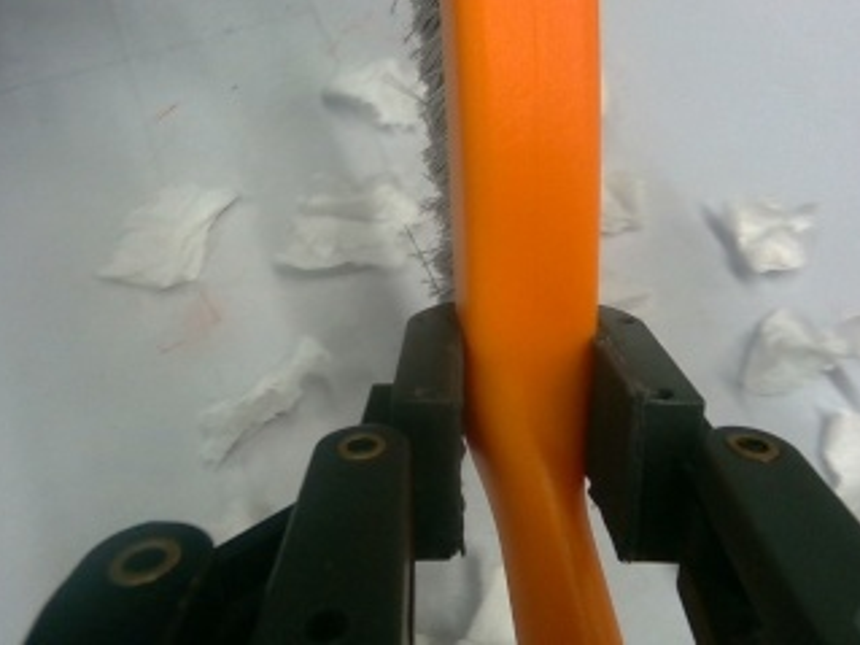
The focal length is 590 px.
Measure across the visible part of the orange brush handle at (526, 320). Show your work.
Real size: about 2.1 cm
Endpoints: (461, 322), (593, 318)
Size in the image = sqrt((593 - 461)^2 + (322 - 318)^2) = 132 px
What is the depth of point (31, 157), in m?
0.249
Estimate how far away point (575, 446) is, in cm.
9.5
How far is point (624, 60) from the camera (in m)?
0.286
